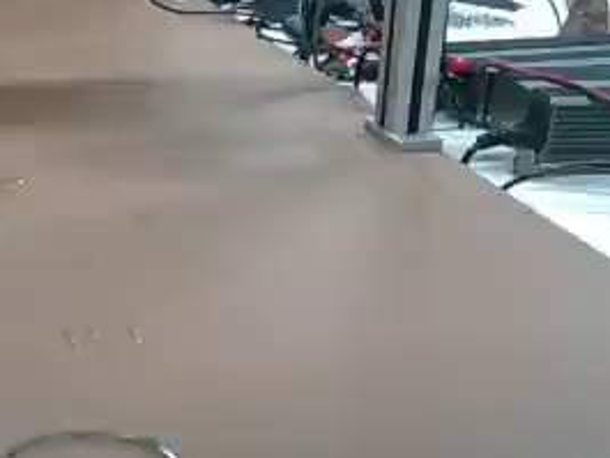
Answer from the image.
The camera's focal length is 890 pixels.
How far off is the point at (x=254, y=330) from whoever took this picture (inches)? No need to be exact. 19
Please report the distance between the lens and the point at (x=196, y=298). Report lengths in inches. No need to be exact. 20
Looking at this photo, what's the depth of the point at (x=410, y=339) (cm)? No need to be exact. 48
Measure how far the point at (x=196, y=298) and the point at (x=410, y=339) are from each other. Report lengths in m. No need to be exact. 0.12
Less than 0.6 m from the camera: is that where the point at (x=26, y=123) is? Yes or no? No
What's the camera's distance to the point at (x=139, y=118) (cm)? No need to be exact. 84
